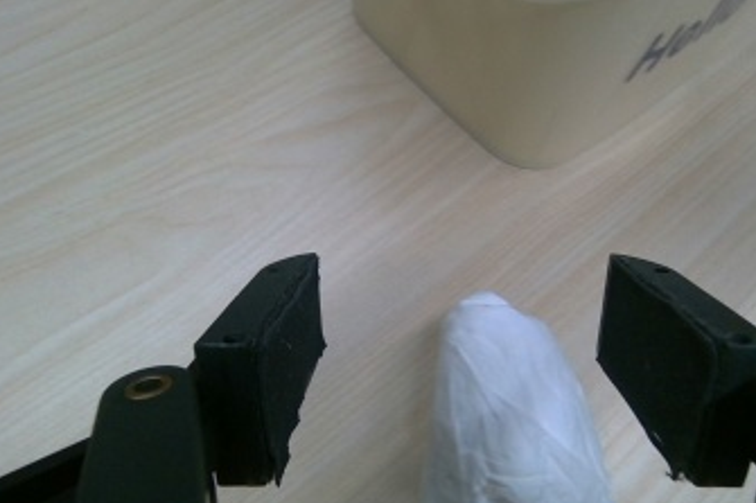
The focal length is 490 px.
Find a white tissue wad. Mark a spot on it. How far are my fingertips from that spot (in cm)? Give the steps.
Where the fingertips would meet: pixel (463, 298), depth ≈ 11.4 cm
White tissue wad: pixel (515, 474), depth ≈ 12.3 cm
Forward = object depth - fingertip depth = 12.3 - 11.4 = 0.9 cm
Right of the fingertips ≈ 1.4 cm
Down from the fingertips ≈ 4.5 cm
Total distance = √(forward² + right² + down²) = √(0.9² + 1.4² + 4.5²) = 4.8 cm
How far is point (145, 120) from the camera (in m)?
0.205
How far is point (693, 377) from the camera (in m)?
0.073
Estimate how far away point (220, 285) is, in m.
0.175
